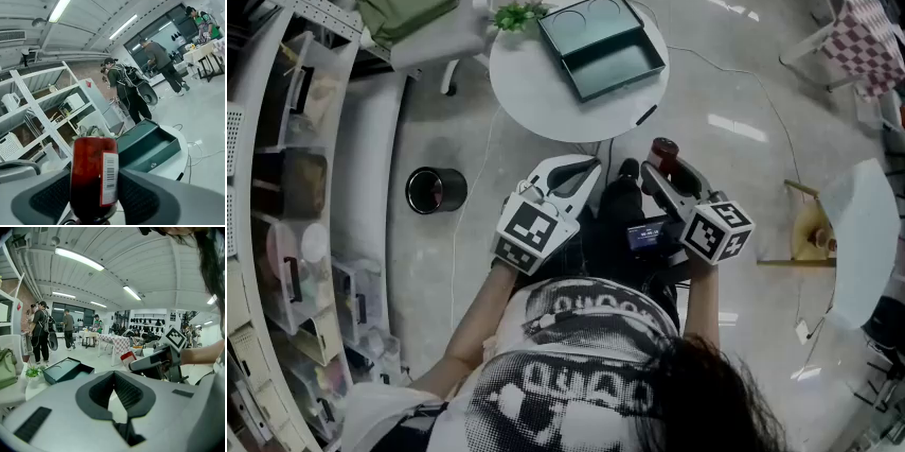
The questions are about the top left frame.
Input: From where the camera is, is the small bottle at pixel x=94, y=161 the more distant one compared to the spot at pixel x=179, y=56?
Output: No
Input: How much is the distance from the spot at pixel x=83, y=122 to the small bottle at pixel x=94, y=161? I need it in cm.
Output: About 128.2 centimeters, straight-line.
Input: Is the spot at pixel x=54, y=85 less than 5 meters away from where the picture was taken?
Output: Yes
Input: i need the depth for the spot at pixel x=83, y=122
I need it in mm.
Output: Depth: 1315 millimeters.
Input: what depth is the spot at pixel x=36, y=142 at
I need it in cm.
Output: Around 89.5 centimeters.
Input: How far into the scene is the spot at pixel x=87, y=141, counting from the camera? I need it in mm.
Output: The spot at pixel x=87, y=141 sits about 95 millimeters away.
